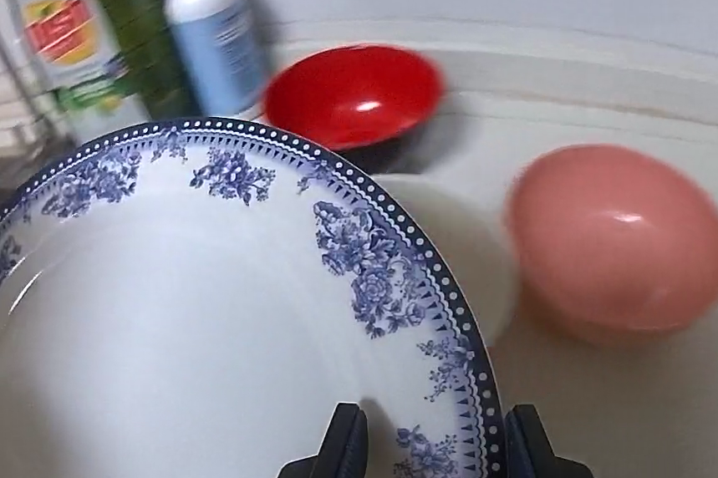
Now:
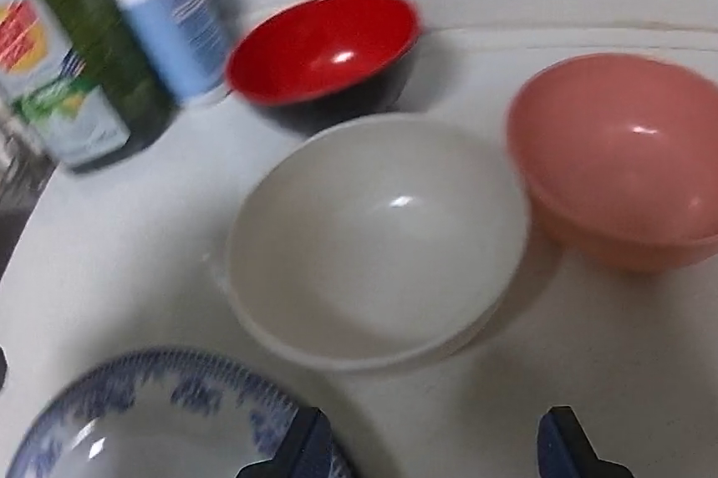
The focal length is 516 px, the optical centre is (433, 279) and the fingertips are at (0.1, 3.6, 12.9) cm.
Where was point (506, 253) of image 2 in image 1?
[491, 315]
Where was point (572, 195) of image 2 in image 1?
[555, 271]
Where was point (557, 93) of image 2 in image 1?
[554, 177]
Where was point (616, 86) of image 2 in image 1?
[606, 177]
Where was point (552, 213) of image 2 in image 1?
[534, 287]
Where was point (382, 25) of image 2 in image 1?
[408, 84]
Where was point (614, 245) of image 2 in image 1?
[587, 321]
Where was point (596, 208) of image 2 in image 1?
[575, 286]
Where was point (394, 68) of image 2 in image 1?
[413, 129]
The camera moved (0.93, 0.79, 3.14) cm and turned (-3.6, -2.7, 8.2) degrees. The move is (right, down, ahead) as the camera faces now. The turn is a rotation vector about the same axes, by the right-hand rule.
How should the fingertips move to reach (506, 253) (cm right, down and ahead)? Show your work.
Same point in image 1: (491, 315)
Lens distortion: too large to triangulate
Estimated depth ≈ 19.4 cm
Right of the camera = (x - centre x) * depth / focal length = (506 - 433) * 19.4 / 516 = 2.7 cm
Down from the camera = (y - centre y) * depth / focal length = (253 - 279) * 19.4 / 516 = -1.0 cm
From the fingertips = (right, down, depth) - fingertips = (2.7, -1.0, 19.4) - (0.1, 3.6, 12.9) = (2.6, -4.6, 6.5) cm
Between the fingers? no
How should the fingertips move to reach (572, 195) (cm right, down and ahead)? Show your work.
Same point in image 1: (555, 271)
Lens distortion: too large to triangulate
Estimated depth ≈ 23.8 cm
Right of the camera ≈ 6.6 cm
Down from the camera ≈ -4.0 cm
From the fingertips = (right, down, depth) - fingertips = (6.6, -4.0, 23.8) - (0.1, 3.6, 12.9) = (6.5, -7.6, 10.9) cm
Between the fingers? no
